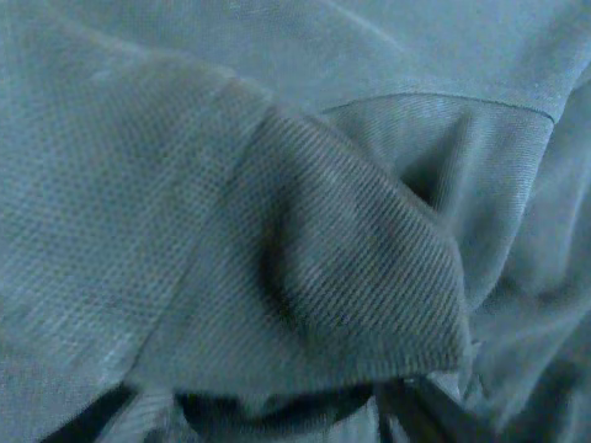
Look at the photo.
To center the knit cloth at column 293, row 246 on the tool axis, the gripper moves 0.4 cm right and 3.0 cm up.
